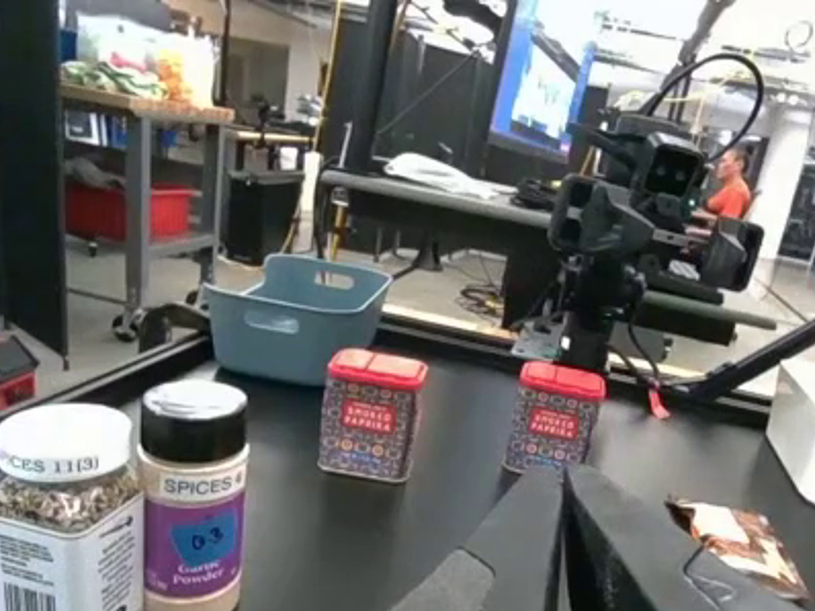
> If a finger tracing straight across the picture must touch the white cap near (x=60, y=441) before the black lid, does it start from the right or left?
Left.
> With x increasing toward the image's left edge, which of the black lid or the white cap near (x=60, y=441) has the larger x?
The white cap.
